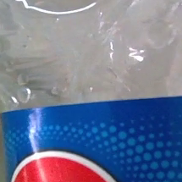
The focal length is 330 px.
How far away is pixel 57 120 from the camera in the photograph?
60mm

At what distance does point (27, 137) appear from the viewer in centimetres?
6.3

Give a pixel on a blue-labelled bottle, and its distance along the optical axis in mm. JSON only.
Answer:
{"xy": [126, 145], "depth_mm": 56}

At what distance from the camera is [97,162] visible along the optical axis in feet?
0.19

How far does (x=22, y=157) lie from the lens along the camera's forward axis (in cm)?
6.4

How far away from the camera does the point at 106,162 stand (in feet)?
0.19

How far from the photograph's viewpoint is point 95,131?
0.189 feet

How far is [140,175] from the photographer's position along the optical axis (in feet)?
0.18

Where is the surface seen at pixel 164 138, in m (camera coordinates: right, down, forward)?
(0.013, 0.008, 0.056)

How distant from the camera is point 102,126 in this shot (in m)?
0.06
